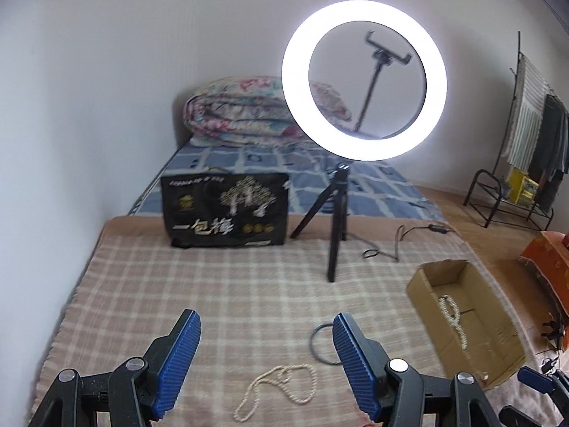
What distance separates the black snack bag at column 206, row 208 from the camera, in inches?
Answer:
17.5 inches.
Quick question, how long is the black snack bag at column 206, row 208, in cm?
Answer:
23.3 centimeters.
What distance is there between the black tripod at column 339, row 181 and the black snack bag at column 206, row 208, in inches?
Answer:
9.4 inches.
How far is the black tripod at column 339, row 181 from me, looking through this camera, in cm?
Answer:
39.6 centimeters.
